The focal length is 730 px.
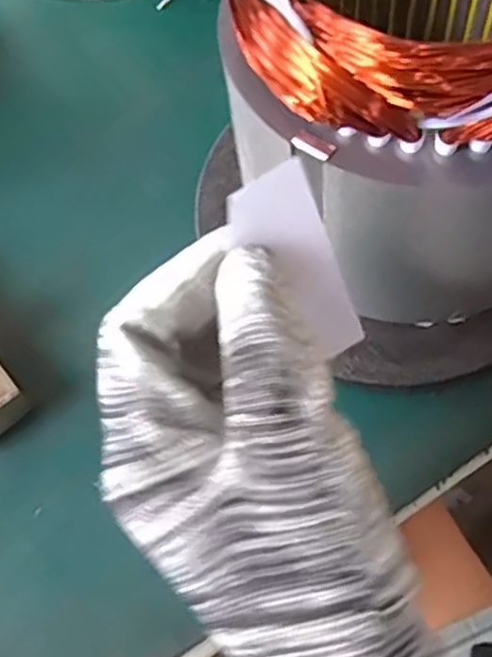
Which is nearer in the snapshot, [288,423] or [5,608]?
[288,423]

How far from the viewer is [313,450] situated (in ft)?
0.55

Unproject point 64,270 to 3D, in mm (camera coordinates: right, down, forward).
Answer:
(-95, -31, 387)

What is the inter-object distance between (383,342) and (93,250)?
162 mm

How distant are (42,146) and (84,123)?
28 millimetres

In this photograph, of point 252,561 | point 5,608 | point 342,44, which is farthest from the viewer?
point 5,608

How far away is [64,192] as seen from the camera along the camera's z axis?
16.27 inches

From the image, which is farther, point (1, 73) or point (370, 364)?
point (1, 73)

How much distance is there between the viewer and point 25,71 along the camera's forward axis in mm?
448

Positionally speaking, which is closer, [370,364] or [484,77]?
[484,77]

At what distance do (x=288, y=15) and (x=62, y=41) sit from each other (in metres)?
0.28

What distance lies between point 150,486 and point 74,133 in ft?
0.99

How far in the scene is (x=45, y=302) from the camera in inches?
14.81

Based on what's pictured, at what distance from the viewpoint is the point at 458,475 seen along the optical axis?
341 millimetres

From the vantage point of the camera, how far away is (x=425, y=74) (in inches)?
8.23

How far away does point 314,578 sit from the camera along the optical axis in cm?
16.7

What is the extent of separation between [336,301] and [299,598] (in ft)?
0.29

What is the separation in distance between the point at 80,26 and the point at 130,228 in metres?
0.15

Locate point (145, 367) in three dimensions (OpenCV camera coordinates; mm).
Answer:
(-25, 9, 189)

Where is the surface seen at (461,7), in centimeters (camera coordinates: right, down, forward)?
(9.5, -14.1, 30.5)

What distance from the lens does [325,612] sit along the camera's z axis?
16.5cm

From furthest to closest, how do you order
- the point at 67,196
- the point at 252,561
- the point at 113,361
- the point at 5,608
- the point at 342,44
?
the point at 67,196 > the point at 5,608 > the point at 342,44 > the point at 113,361 > the point at 252,561

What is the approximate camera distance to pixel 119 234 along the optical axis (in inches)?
15.72
